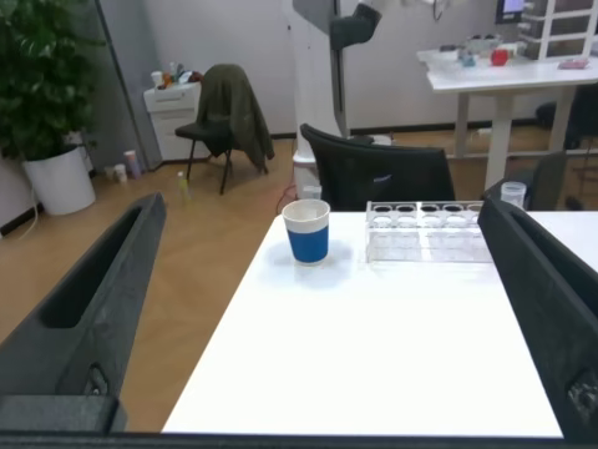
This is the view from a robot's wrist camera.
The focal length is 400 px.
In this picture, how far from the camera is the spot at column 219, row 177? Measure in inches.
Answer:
116.6in.
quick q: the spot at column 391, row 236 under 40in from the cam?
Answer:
Yes.
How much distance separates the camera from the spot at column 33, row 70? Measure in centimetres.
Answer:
221.3cm.
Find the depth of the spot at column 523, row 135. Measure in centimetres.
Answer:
304.1cm.
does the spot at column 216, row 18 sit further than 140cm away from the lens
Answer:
Yes.
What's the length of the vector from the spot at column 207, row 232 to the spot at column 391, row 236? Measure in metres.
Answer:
1.738m.
